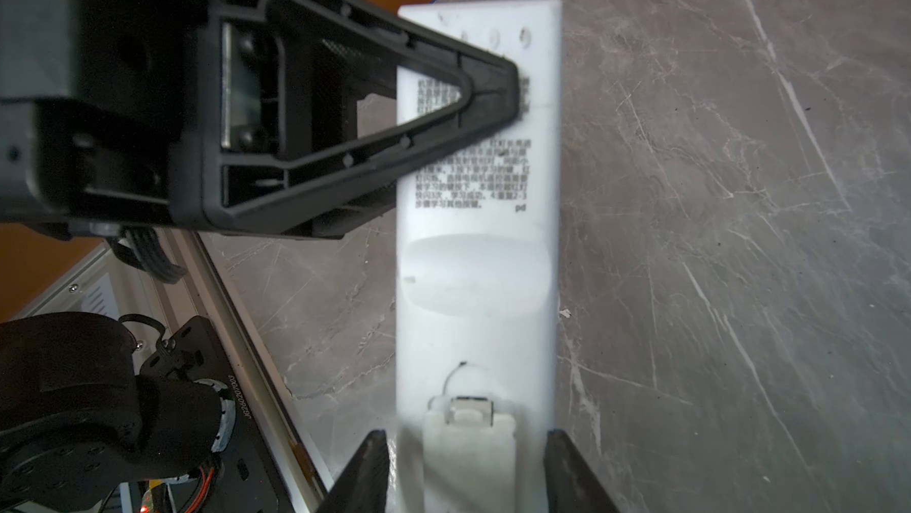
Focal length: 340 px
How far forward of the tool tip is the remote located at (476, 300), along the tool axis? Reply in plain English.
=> 0.8 in more.
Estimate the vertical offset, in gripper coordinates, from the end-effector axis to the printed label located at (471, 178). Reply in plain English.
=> Shift 2.4 in up.
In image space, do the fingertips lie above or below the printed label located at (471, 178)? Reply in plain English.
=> The fingertips appear below the printed label located at (471, 178) in the frame.
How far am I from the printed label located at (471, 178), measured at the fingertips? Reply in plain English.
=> Estimated at 2.7 in.
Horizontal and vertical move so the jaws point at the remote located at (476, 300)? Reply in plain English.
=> Roughly 0.1 in right and 1.3 in up.
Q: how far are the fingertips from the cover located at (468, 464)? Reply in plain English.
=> Something like 0.3 in.
